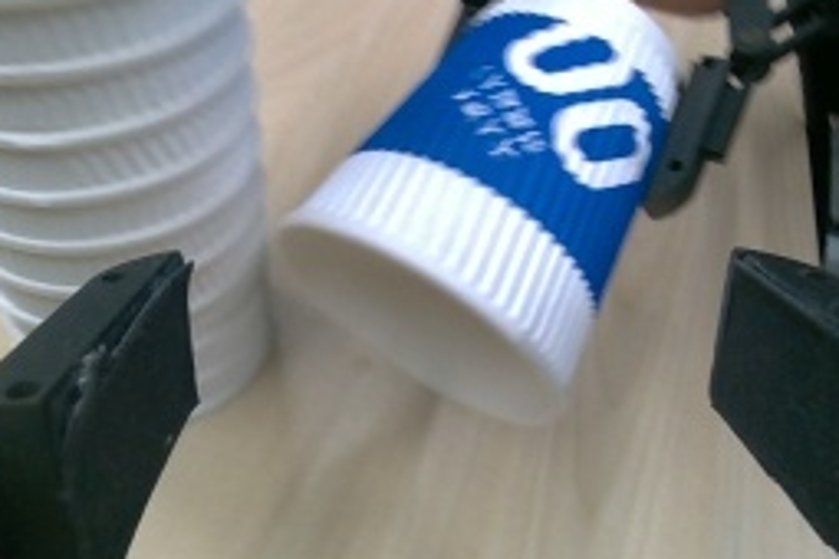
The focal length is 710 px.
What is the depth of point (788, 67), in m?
0.41
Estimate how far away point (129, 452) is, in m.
0.08
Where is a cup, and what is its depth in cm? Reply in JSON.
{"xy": [449, 244], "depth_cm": 13.2}
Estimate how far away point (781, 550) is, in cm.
19.9
